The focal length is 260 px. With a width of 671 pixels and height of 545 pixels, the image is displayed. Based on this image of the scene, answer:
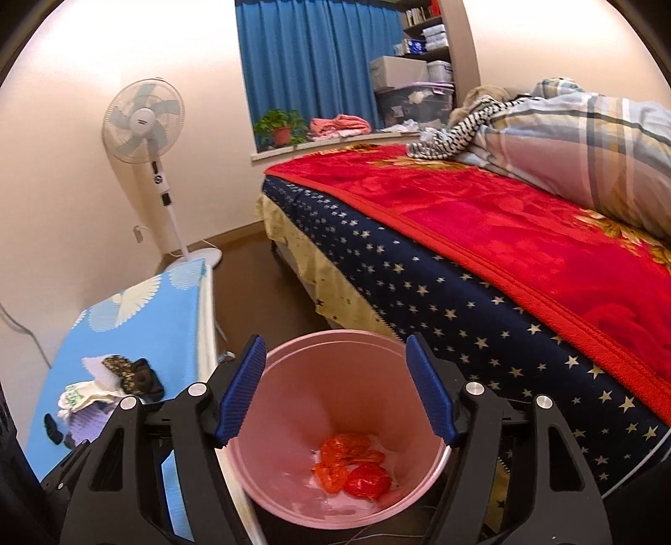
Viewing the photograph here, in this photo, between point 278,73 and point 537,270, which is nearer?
point 537,270

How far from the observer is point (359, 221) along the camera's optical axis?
0.354 metres

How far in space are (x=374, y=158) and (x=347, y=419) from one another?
735 millimetres

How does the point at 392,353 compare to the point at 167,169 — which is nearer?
the point at 392,353

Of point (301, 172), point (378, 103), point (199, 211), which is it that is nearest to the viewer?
point (301, 172)

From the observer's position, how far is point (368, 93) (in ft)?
6.579

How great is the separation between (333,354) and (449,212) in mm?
242

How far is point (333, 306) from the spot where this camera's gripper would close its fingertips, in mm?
364

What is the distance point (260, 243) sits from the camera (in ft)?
4.965

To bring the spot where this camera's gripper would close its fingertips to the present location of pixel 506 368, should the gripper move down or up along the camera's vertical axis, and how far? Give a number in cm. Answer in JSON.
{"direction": "down", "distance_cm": 3.7}

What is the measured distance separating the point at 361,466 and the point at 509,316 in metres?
0.397

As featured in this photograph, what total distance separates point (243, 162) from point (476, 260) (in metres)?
1.534

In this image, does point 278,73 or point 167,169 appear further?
point 278,73

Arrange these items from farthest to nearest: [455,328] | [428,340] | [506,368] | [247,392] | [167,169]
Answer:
[167,169] > [428,340] > [455,328] > [506,368] > [247,392]

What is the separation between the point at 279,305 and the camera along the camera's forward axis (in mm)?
1005

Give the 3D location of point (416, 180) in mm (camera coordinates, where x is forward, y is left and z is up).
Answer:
(416, -143, 166)

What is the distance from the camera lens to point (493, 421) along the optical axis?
55 mm

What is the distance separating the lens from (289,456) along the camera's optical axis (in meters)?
0.336

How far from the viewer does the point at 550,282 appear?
0.155 meters

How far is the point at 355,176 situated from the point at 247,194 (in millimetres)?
1200

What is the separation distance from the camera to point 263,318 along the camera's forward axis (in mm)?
944

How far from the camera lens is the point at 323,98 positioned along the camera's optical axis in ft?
6.227

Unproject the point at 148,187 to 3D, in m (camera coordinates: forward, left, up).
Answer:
(1.180, 1.118, 0.528)

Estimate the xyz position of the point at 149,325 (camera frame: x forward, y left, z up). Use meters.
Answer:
(0.400, 0.360, -0.096)

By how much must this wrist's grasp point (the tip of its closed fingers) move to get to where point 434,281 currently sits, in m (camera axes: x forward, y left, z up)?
(0.099, -0.092, 0.031)

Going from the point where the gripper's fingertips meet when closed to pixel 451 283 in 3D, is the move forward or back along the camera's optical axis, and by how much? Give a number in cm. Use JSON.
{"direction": "forward", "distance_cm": 8.4}

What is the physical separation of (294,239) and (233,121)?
110.7cm
